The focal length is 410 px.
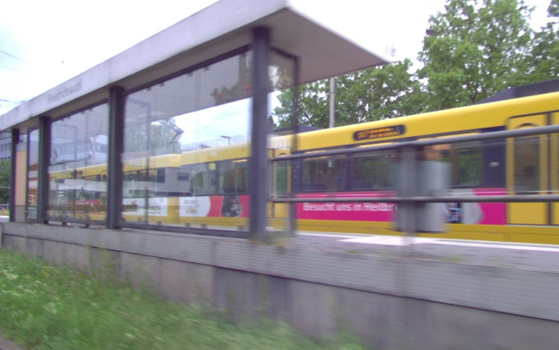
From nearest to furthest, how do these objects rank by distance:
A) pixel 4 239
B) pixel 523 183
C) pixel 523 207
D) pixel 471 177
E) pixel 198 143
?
pixel 523 183 < pixel 198 143 < pixel 523 207 < pixel 471 177 < pixel 4 239

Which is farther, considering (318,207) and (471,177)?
(318,207)

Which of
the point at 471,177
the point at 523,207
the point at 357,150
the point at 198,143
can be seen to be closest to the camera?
the point at 357,150

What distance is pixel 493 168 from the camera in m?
8.02

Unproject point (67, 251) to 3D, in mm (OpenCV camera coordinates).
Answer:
(-3970, 1404, 7923)

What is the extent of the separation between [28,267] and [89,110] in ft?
9.88

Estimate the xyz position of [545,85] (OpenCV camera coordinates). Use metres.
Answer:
(5.18, -1.69, 7.90)

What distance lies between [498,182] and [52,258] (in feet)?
29.3

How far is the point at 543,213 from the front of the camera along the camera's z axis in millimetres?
7276

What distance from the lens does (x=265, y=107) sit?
4.50 meters

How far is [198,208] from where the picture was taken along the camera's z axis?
1500 centimetres

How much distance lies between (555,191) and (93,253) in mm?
6750

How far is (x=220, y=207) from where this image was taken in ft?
46.3

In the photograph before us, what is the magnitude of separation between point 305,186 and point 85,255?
605 cm

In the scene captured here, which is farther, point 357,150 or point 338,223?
point 338,223

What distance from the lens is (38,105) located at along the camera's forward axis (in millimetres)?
9255

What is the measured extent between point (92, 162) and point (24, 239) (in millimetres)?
3733

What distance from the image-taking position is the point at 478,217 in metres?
8.16

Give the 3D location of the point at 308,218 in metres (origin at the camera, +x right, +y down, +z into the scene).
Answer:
(0.80, 1.16, 11.30)

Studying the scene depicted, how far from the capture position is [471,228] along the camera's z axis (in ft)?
26.9

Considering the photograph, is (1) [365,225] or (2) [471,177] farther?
(1) [365,225]

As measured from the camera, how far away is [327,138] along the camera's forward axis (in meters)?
11.0

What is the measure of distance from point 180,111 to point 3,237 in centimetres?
625
